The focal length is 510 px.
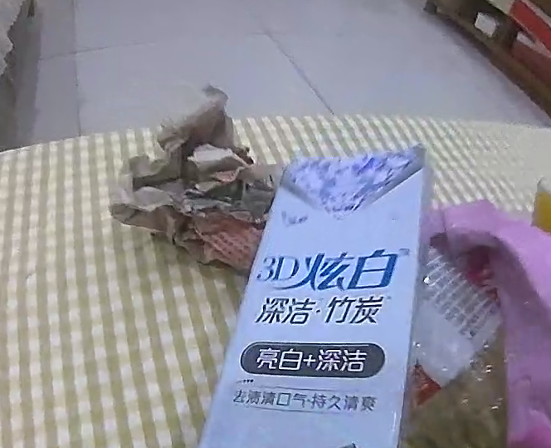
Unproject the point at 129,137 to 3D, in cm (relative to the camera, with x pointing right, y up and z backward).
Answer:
(-9.4, 6.0, -32.5)

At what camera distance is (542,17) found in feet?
4.601

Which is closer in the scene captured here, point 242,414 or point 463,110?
point 242,414

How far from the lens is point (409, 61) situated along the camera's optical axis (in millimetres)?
1584

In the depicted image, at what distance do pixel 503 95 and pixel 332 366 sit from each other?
1680mm

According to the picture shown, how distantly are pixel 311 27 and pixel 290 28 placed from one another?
0.262 feet

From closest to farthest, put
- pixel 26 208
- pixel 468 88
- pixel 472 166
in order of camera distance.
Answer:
pixel 26 208, pixel 472 166, pixel 468 88

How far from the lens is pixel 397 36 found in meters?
1.735

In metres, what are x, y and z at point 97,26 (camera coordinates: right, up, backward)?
(-0.575, 0.683, -1.541)

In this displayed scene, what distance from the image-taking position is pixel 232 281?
0.816 ft

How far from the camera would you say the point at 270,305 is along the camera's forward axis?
5.23 inches

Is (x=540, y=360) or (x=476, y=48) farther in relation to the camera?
(x=476, y=48)

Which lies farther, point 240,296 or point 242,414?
point 240,296

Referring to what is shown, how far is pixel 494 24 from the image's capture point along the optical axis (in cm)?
166.1

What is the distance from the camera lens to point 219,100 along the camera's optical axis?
0.737 ft

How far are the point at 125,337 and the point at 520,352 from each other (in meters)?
0.163

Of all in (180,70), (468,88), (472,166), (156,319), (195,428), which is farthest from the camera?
(468,88)

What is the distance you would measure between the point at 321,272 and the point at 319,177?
0.129 ft

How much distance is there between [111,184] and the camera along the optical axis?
291 mm

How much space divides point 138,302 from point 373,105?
3.889ft

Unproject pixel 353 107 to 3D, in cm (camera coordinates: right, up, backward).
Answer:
(19.4, 30.6, -129.0)

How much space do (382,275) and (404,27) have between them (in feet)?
6.322

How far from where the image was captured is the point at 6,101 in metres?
0.694
